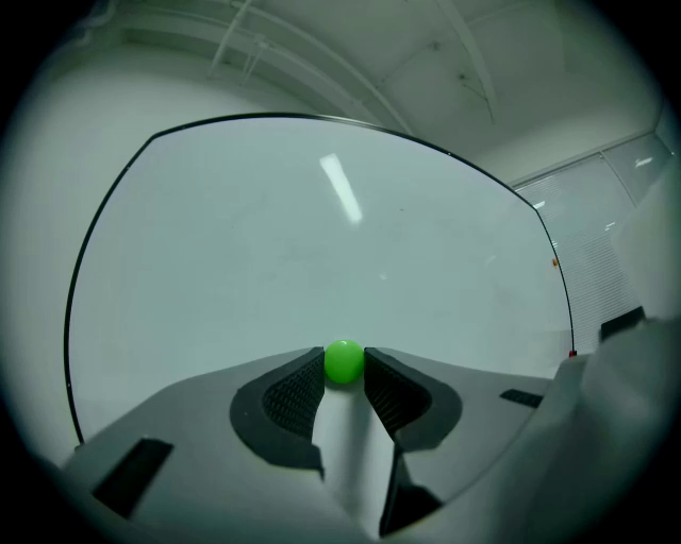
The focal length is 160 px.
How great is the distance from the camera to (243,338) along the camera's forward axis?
9.2 centimetres

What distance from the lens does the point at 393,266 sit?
5.41 inches

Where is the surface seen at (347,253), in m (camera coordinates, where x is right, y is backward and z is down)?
(0.004, -0.131, -0.014)

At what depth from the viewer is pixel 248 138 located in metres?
0.159

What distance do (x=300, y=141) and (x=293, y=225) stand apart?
13.9 centimetres

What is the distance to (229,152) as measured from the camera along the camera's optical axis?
0.144m

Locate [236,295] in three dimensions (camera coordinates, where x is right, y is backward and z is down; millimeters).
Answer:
(-75, -100, 18)

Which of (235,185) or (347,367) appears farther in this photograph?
(235,185)

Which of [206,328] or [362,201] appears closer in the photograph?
[206,328]

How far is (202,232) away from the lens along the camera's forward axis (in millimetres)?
108

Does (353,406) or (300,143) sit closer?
(353,406)

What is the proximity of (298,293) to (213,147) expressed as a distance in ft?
0.744

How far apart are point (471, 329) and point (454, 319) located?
0.029 m

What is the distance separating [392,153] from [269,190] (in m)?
0.192

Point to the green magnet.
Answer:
[344, 360]

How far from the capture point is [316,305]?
0.366ft

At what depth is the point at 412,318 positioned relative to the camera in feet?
0.410

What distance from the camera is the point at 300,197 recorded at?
0.462ft
